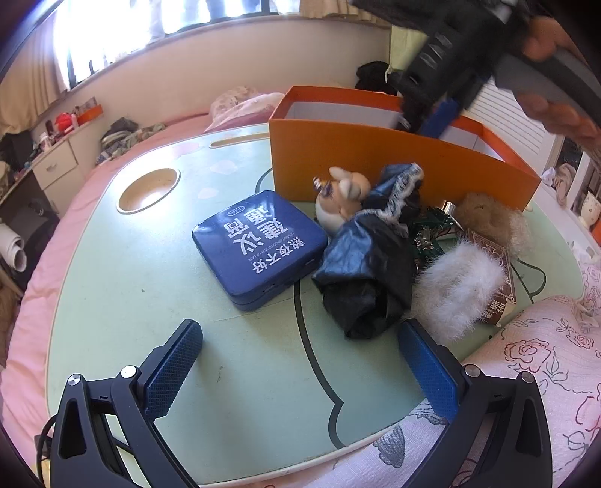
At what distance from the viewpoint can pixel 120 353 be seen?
92 millimetres

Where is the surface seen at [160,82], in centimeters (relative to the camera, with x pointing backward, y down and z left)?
(-82.6, -97.2, 77.8)

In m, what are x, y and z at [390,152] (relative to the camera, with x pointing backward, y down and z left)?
(-0.125, -0.065, -0.054)

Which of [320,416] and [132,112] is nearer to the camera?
[320,416]

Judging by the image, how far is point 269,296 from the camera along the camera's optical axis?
0.367 ft

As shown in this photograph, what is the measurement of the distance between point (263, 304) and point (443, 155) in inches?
5.51

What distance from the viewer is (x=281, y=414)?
0.259 ft

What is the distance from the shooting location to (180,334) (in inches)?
3.26

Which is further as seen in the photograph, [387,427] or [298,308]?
[298,308]

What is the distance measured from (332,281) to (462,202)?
0.124 m

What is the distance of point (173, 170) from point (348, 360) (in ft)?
0.811

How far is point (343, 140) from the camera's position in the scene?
0.413 feet

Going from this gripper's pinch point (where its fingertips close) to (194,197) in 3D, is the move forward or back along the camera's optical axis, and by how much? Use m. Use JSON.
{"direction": "forward", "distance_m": 0.050}

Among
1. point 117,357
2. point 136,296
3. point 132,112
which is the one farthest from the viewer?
point 132,112

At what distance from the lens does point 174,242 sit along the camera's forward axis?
0.476ft

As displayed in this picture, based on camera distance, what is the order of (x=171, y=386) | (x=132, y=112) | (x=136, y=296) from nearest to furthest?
(x=171, y=386)
(x=136, y=296)
(x=132, y=112)

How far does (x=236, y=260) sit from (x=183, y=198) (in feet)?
0.377

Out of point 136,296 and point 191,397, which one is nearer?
point 191,397

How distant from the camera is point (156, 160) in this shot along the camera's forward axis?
0.789 feet

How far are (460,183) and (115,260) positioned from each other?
0.861 feet

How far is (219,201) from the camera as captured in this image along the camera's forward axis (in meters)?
0.174

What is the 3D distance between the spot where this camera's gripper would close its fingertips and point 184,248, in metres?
0.088

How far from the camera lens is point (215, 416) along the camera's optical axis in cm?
7.7

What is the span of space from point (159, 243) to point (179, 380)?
10.9 cm

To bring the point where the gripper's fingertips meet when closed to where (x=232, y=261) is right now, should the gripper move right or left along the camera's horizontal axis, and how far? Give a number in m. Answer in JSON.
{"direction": "left", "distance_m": 0.033}

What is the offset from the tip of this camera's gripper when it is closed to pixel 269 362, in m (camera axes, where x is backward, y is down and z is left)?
(0.036, 0.011, 0.014)

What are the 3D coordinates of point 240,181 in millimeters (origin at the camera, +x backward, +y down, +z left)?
(-191, -68, 53)
